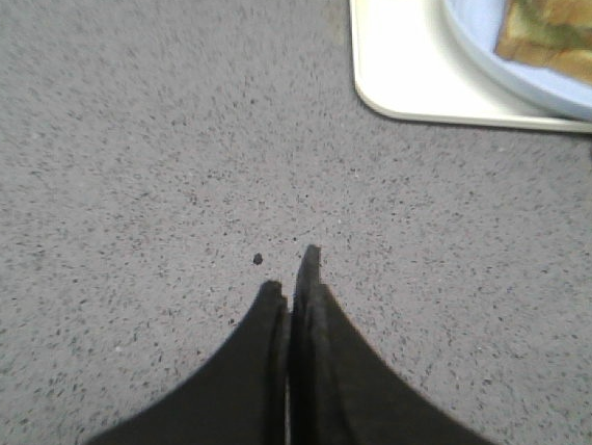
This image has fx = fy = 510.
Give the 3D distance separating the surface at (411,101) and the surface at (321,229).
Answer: About 12.8 centimeters apart.
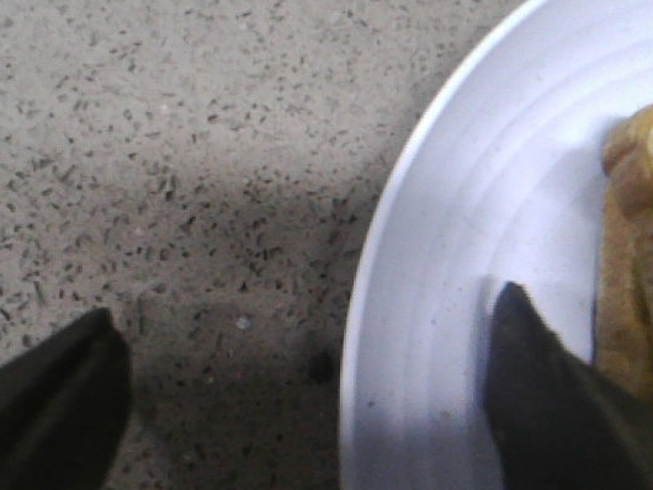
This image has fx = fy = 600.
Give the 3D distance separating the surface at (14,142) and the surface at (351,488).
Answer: About 10.7 centimeters apart.
